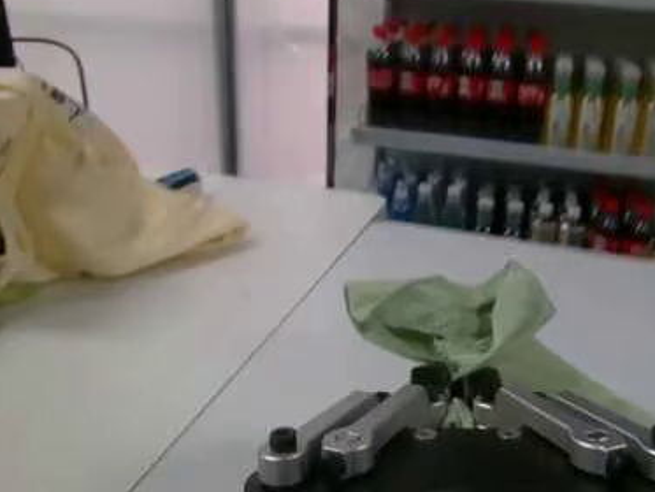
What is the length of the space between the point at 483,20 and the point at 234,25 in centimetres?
91.6

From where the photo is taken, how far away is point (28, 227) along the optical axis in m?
0.472

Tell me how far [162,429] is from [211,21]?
1887 millimetres

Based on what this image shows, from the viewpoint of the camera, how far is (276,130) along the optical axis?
215.5 cm

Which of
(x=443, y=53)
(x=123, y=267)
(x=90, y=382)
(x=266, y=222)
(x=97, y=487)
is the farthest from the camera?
(x=443, y=53)

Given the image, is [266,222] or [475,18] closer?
[266,222]

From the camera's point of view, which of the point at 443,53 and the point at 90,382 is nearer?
the point at 90,382

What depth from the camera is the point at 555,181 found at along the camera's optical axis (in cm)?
149.3

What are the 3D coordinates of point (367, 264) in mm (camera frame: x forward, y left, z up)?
(533, -39, -17)

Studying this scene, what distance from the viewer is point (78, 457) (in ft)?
1.070

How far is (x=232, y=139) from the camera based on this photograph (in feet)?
7.122

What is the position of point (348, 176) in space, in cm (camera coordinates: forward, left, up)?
(159.7, -6.4, 19.1)

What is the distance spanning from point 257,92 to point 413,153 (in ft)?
2.490

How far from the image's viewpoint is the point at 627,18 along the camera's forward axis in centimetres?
135.8

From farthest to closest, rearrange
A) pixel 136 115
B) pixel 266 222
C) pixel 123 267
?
pixel 136 115 > pixel 266 222 > pixel 123 267

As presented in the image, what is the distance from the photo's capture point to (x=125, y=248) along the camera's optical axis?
50.5 centimetres

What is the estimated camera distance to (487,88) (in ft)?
4.156

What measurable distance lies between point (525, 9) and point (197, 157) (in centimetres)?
124.7

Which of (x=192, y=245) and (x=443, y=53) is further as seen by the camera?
(x=443, y=53)

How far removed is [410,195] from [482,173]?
0.257 metres

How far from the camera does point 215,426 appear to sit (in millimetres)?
344

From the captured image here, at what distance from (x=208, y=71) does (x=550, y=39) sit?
117.7 cm

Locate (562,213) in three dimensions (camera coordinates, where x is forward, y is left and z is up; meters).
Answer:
(1.329, -0.571, 0.079)
